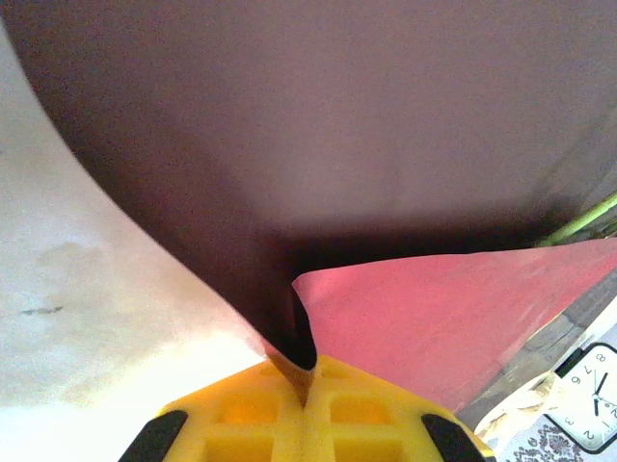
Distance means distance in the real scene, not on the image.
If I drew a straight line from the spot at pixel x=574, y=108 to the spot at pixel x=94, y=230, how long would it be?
15.7cm

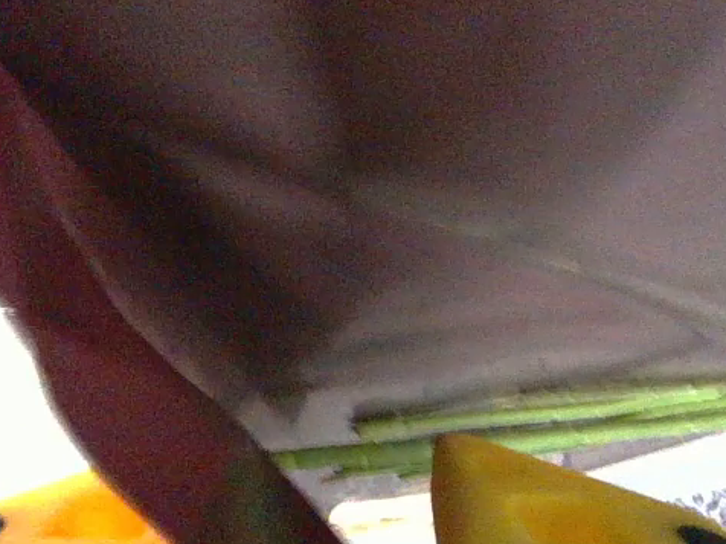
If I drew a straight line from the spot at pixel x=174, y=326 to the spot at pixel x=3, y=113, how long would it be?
4.9cm

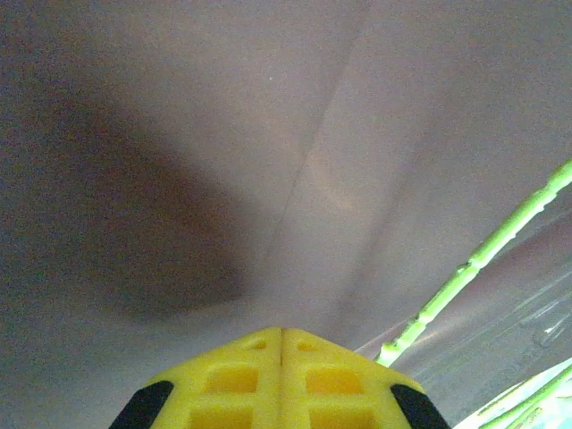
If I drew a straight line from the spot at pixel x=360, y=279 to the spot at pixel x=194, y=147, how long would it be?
7.7cm

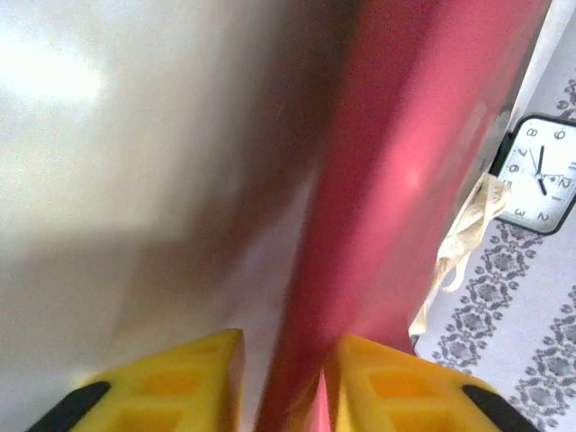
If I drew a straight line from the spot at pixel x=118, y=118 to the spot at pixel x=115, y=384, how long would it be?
4.7cm

